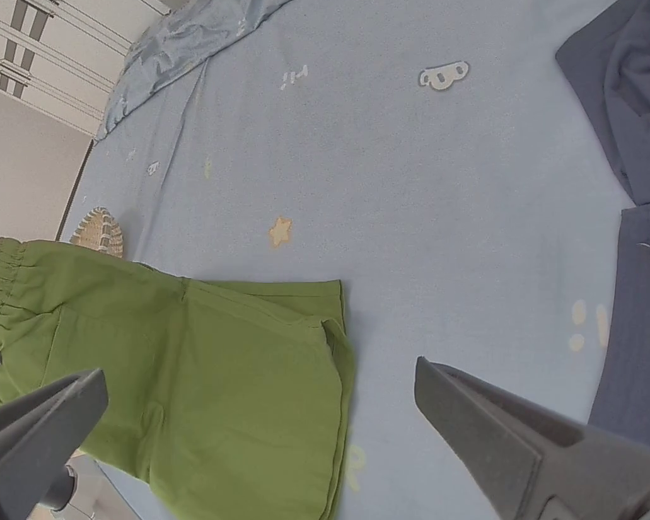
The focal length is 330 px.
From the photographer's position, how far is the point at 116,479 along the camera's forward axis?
414 mm

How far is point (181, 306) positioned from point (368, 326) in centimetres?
22.2

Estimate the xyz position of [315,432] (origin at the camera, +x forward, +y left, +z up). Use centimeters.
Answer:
(26.9, 0.3, -14.7)

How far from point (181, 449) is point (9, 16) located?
2.006m

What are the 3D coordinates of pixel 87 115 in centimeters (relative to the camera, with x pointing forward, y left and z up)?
(174.1, 163.1, 99.5)

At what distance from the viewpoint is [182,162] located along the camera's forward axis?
558 mm

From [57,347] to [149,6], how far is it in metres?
1.422

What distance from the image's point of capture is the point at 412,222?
28.3 centimetres

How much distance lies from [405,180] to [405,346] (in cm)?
14.4

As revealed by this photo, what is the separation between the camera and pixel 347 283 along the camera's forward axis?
0.303m

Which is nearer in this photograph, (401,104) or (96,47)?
(401,104)

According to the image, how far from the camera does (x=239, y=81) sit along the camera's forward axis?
518 millimetres

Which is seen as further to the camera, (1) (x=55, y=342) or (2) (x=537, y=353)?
(1) (x=55, y=342)

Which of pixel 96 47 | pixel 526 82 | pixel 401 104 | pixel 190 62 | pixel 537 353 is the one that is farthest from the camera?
pixel 96 47

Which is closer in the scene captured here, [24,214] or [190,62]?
[190,62]

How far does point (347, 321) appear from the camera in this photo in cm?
29.3

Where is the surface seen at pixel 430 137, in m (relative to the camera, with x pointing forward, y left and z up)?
(0.289, -0.101, 0.109)

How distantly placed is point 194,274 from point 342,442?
0.973 feet

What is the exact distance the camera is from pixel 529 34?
0.246 meters

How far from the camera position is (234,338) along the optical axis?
334mm

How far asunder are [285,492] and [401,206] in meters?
0.272

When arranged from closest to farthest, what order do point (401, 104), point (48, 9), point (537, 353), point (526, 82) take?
point (537, 353) < point (526, 82) < point (401, 104) < point (48, 9)

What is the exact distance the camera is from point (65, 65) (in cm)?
124.8
